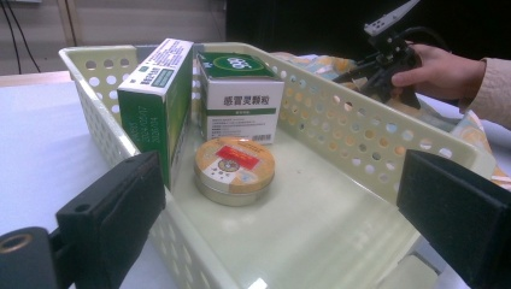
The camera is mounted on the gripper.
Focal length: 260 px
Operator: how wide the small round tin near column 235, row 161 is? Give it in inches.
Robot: 2.5
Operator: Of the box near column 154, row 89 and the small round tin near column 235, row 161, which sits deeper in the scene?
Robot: small round tin
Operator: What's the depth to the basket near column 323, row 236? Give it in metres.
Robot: 0.204
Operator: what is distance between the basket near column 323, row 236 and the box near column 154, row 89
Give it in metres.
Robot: 0.162
